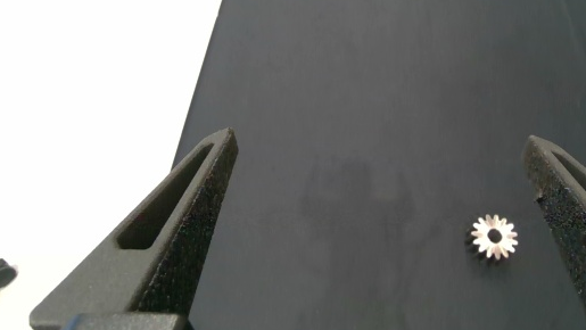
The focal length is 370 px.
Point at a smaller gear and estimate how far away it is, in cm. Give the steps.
Position in the image: (492, 236)
Edge pixels: (478, 222), (510, 252)
Size in pixels = √((510 - 478)² + (252 - 222)²) = 44 px
Physical size ≈ 4.8 cm
Depth = focal length × physical size / size in pixels = 370 × 4.8 / 44 = 40.4 cm
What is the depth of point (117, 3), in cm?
61.8
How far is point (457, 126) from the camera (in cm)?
50.5
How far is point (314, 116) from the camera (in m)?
0.515
